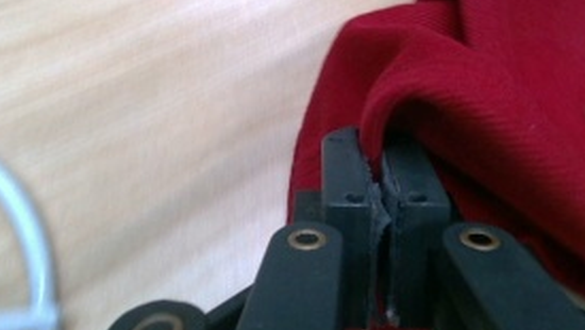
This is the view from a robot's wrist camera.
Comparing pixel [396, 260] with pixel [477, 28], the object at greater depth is pixel [477, 28].
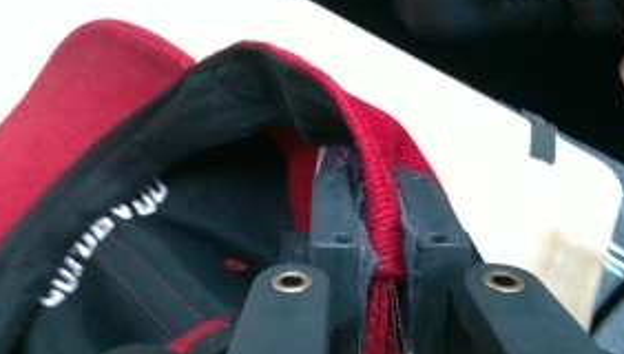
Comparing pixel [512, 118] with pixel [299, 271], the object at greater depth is pixel [512, 118].
